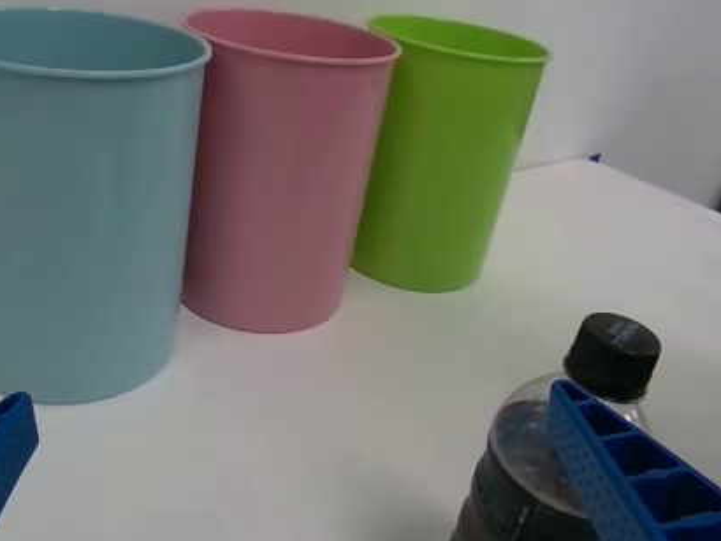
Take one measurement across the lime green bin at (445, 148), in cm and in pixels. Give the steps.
Physical size ~ 26.0 cm
Opposite edges: (426, 293), (462, 23)
Size in the image = sqrt((462 - 426)**2 + (293 - 23)**2) = 272 px
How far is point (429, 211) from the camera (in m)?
0.592
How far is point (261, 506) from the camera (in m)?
0.394
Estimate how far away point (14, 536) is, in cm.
35.4
